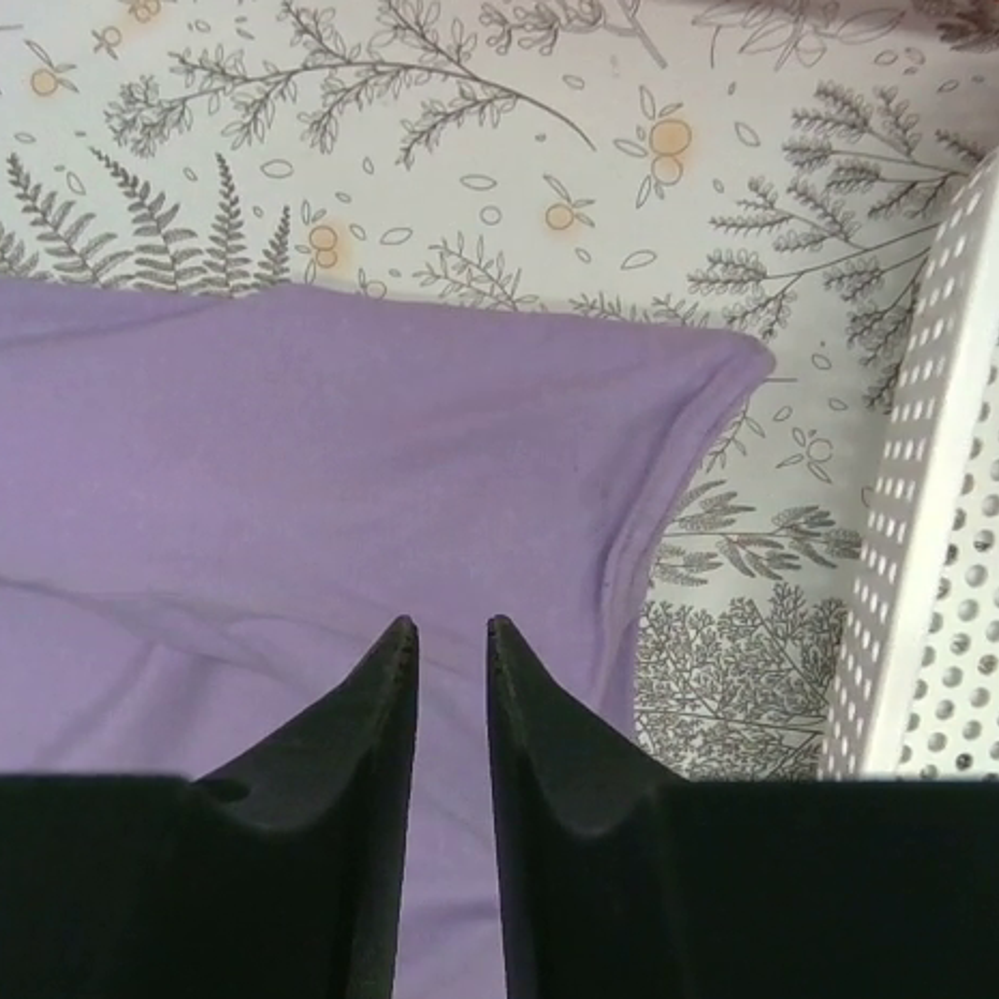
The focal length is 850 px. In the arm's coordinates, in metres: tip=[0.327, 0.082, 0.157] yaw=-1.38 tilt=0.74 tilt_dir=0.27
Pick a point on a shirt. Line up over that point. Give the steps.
Shirt: pixel (200, 452)
Spot straight below the gripper: (485, 523)
Error right in the image ~ -0.099 m
Error up in the image ~ 0.024 m
Image right, in the arm's axes = (cos(yaw), sin(yaw)) = (cos(-1.38), sin(-1.38)) = (0.190, -0.982)
Image up, in the arm's axes = (-sin(yaw), cos(yaw)) = (0.982, 0.190)
Move = error right * image right + error up * image up = -0.099 * (0.190, -0.982) + 0.024 * (0.982, 0.190) = (0.005, 0.102) m
New position = tip + move = (0.327, 0.082) + (0.005, 0.102) = (0.332, 0.184) m
Length of the move = sqrt(0.005**2 + 0.102**2) = 0.102 m
Already lined up (within 0.02 m)? 0.102 >= 0.02, so no
